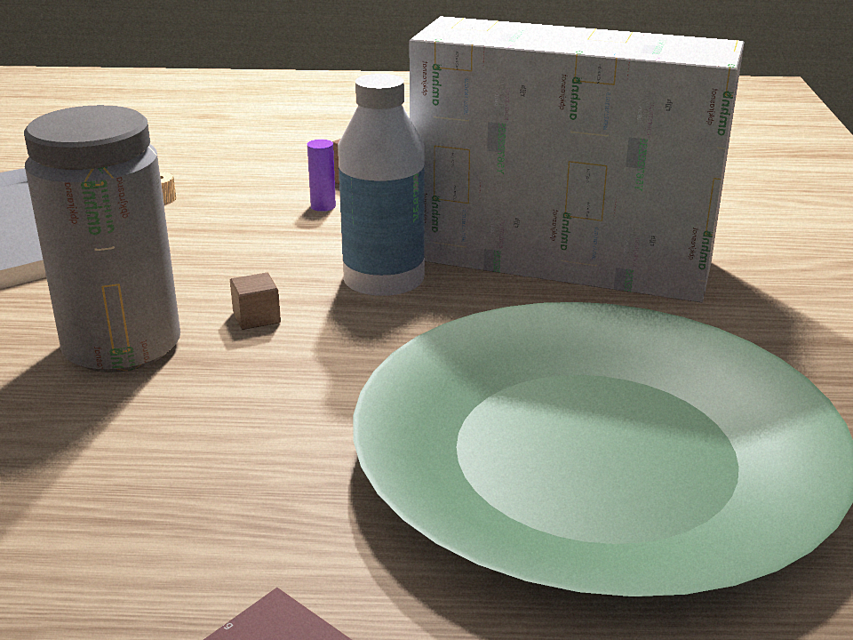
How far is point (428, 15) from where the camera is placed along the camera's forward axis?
3217 mm

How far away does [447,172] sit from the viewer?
2.292ft

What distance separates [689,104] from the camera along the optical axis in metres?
0.628

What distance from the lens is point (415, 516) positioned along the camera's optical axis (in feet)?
1.543

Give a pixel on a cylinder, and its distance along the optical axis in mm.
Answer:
(321, 174), 798 mm

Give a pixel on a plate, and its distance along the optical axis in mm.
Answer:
[605, 449], 542 mm

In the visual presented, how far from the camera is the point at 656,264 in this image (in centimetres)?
68.3

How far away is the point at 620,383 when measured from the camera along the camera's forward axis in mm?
595

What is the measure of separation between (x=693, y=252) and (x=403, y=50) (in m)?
2.736

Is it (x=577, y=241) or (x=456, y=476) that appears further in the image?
(x=577, y=241)

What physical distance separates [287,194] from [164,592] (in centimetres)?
44.1

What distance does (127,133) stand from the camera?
555 mm

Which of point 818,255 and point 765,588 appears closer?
point 765,588

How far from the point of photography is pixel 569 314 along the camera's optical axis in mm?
632

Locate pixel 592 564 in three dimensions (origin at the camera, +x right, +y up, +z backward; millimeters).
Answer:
(71, -105, -456)

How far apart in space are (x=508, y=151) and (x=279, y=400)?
22.2 centimetres

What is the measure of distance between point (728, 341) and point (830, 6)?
281.3 cm

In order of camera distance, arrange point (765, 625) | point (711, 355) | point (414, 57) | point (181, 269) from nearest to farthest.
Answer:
1. point (765, 625)
2. point (711, 355)
3. point (414, 57)
4. point (181, 269)

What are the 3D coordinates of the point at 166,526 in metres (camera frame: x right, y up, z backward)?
(-0.122, -0.097, -0.496)
